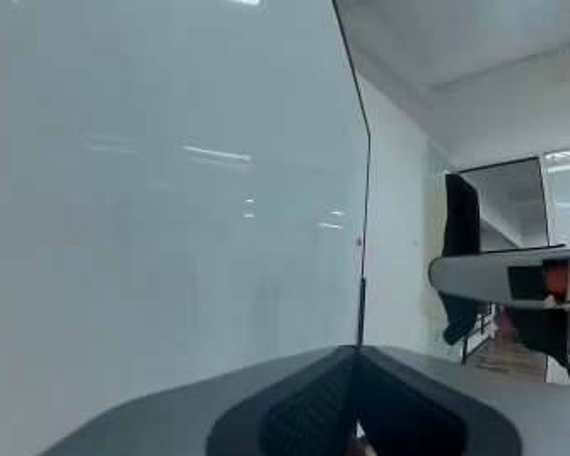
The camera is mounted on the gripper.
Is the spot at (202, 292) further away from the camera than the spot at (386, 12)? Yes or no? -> No.
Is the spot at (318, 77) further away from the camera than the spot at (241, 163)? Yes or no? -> Yes.
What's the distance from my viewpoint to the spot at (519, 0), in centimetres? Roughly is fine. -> 110 centimetres.
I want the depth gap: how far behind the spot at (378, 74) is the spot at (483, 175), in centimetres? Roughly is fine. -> 57 centimetres.
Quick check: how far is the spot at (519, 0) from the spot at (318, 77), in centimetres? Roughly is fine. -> 257 centimetres.
